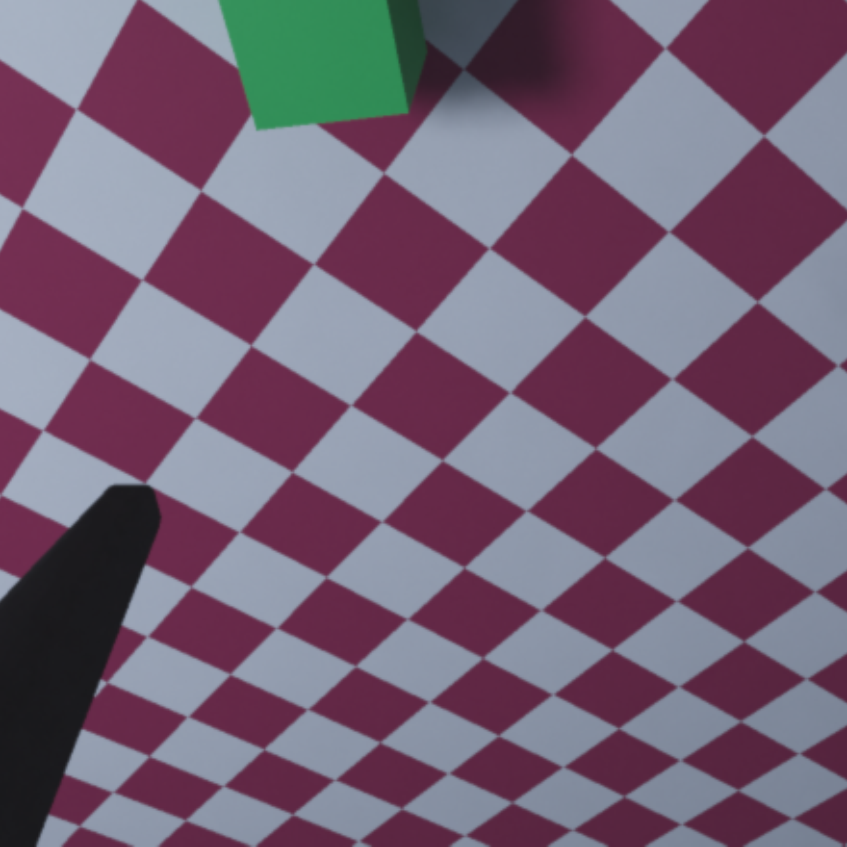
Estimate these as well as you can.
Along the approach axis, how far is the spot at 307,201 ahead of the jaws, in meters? 0.133 m
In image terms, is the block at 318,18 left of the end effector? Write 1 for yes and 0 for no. 1
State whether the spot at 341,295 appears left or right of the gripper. Left
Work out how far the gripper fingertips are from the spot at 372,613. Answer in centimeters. 22.1 cm
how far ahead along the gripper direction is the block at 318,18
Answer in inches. 3.8 in
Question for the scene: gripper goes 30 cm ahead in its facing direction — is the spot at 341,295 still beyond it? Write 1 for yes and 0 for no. 0
